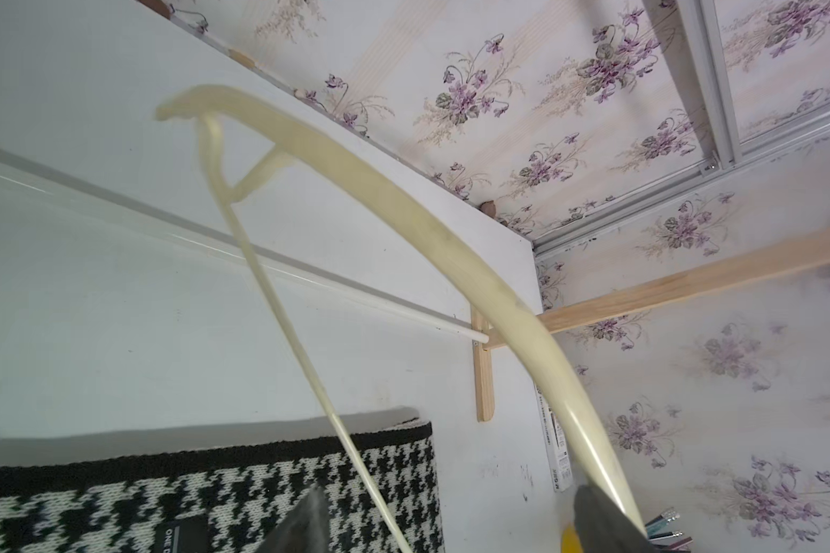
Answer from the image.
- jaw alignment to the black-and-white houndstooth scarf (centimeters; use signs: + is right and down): -21.7, +10.7
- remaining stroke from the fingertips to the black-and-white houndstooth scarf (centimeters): 5.5
